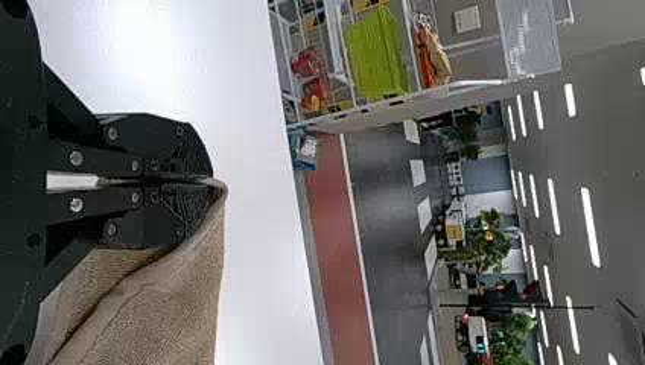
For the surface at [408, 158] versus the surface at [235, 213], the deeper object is the surface at [408, 158].
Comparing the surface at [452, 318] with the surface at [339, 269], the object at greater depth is the surface at [452, 318].
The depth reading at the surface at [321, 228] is eight feet.
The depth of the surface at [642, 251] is twelve feet.
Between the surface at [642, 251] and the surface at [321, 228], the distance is thirteen feet.
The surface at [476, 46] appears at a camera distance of six feet.
